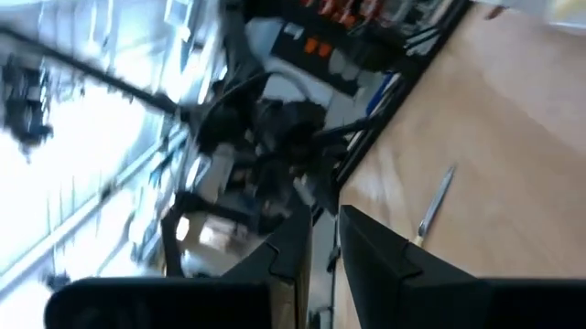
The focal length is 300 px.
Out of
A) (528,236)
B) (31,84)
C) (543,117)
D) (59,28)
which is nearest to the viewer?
(528,236)

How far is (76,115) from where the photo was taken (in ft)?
9.765

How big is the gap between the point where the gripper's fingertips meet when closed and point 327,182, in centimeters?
29.0

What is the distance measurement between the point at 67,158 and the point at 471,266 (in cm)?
378.4

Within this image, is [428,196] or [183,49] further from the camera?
[183,49]

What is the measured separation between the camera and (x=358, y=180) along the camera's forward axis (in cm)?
72.7

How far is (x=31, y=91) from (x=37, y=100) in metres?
0.097

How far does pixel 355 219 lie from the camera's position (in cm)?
8.9

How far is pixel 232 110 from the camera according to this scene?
40.9 cm

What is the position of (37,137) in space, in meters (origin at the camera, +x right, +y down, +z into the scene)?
(-2.308, -0.267, 2.631)

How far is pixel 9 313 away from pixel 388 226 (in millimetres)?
4520

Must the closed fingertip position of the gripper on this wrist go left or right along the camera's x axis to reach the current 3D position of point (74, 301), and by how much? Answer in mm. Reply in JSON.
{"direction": "left", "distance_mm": 37}

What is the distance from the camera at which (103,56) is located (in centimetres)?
322.1

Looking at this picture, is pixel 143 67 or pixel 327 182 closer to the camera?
pixel 327 182

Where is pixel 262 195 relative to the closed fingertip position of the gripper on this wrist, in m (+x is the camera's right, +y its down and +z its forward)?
(-0.049, 0.016, 0.250)

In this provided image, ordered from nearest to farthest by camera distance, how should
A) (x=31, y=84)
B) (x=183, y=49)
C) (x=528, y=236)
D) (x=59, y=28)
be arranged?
(x=528, y=236)
(x=31, y=84)
(x=59, y=28)
(x=183, y=49)

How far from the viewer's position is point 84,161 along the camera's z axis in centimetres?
329.7

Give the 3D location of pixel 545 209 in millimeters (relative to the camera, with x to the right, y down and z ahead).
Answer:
(217, 37, 253)

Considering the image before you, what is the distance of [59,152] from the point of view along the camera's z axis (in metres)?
2.960

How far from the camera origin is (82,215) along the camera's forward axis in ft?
10.272

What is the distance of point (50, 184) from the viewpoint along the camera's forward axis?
2.998 meters

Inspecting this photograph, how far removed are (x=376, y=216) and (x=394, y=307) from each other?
20.14 inches

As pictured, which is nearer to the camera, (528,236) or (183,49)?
(528,236)

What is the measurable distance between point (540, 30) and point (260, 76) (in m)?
0.362

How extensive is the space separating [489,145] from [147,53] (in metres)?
4.320

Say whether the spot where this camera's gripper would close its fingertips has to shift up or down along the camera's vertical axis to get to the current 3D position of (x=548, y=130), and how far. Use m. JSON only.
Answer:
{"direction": "up", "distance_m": 0.054}

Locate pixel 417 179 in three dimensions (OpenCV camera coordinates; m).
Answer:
(0.197, 0.020, 0.468)
